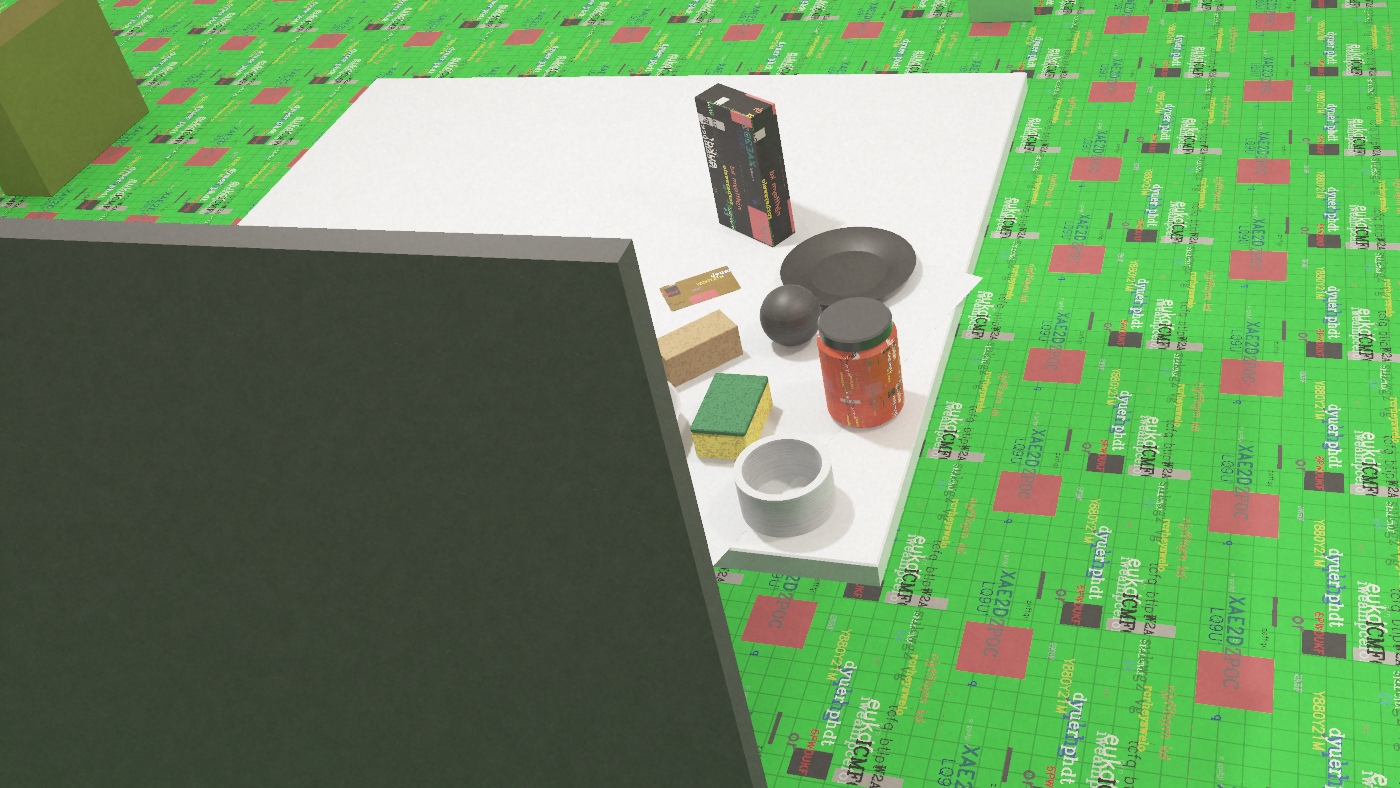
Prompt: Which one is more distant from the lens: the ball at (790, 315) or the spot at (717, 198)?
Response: The spot at (717, 198).

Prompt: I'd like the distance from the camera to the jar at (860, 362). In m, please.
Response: 1.35m.

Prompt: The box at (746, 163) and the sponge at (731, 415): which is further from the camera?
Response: The box.

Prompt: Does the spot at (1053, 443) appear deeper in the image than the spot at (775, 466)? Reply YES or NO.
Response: YES.

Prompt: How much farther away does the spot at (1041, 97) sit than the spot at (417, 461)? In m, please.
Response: 2.42m.

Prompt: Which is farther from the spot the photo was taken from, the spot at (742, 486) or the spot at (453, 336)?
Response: The spot at (742, 486).

